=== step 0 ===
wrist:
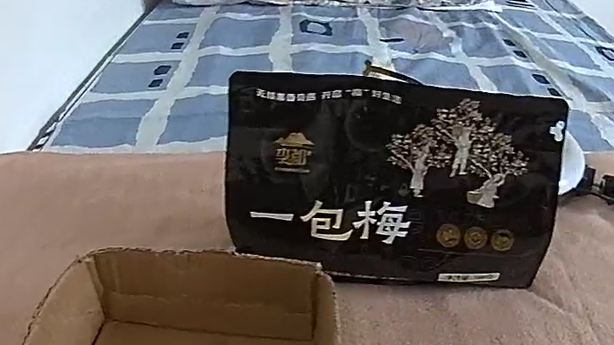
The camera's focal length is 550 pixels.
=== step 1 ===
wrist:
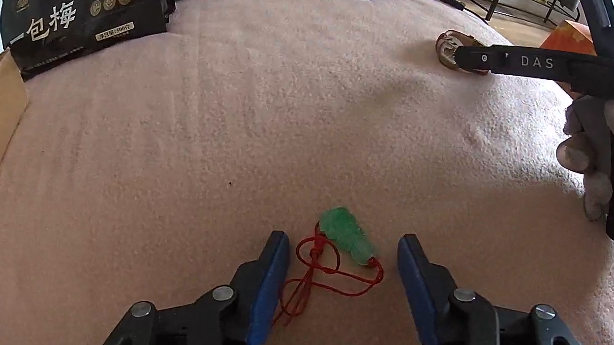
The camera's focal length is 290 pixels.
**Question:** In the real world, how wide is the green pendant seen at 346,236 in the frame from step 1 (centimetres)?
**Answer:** 1.4 centimetres.

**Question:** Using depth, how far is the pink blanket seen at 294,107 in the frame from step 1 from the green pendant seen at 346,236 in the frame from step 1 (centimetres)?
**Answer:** 9.0 centimetres.

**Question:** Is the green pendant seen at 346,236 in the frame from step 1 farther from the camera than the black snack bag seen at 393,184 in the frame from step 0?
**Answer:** No.

